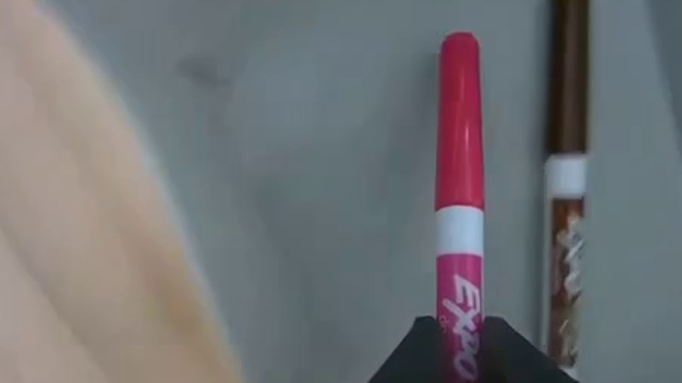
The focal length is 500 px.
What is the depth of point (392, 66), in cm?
13.7
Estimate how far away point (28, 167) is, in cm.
12.5
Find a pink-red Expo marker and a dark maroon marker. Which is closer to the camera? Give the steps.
Pink-red Expo marker: pixel (457, 269), depth ~ 10.2 cm
Dark maroon marker: pixel (564, 208), depth ~ 14.1 cm
Compare the depths: 10.2 < 14.1
Closer to the camera: pink-red Expo marker
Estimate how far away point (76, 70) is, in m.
0.124
